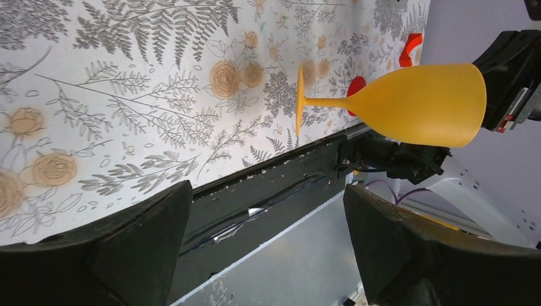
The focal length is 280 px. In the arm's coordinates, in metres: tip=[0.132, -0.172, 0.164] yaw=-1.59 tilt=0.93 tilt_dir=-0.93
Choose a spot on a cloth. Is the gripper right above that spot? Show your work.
Cloth: pixel (149, 84)
Spot straight below the gripper: (144, 134)
Offset right in the image ≈ 0.011 m
Offset up in the image ≈ 0.044 m
Image right, in the arm's axes = (cos(yaw), sin(yaw)) = (cos(-1.59), sin(-1.59)) = (-0.019, -1.000)
Image up, in the arm's axes = (-sin(yaw), cos(yaw)) = (1.000, -0.019)
Move = offset right × image right + offset up × image up = 0.011 × (-0.019, -1.000) + 0.044 × (1.000, -0.019) = (0.044, -0.012) m
Goal = tip + move = (0.132, -0.172) + (0.044, -0.012) = (0.176, -0.184) m
Distance to move = √(0.044² + (-0.012)²) = 0.046 m
Lined up (within 0.02 m)? 0.046 ≥ 0.02, so no
